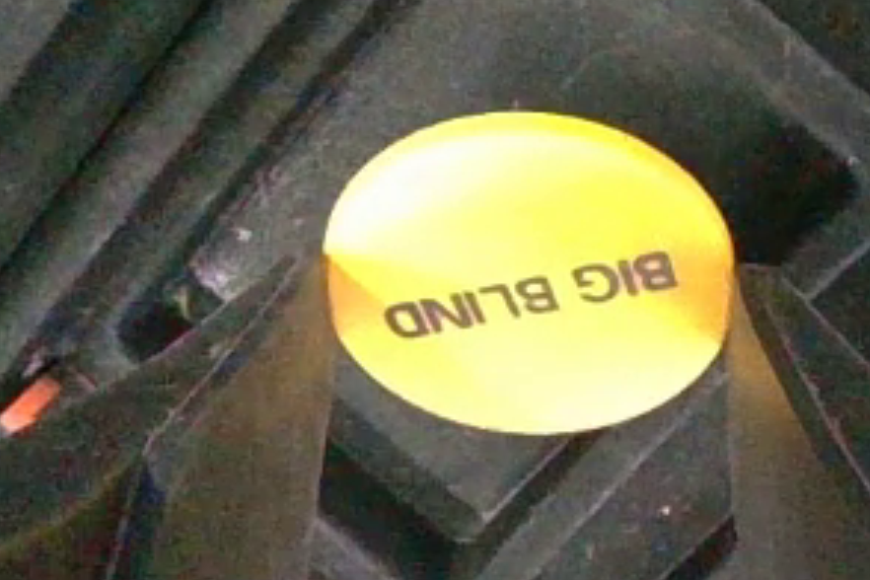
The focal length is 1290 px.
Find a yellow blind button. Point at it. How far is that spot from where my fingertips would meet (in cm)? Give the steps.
Where the fingertips would meet: pixel (530, 291), depth: about 14.9 cm
Yellow blind button: pixel (525, 247), depth: about 13.6 cm
Ahead = object depth - fingertip depth = 13.6 - 14.9 = -1.3 cm
Right of the fingertips: about 0.0 cm
Down from the fingertips: about -0.6 cm
Distance = sqrt(ahead^2 + right^2 + down^2) = sqrt((-1.3)^2 + 0.0^2 + (-0.6)^2) = 1.4 cm
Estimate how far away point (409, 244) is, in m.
0.14
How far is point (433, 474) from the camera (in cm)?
21.1
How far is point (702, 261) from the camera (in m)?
0.14
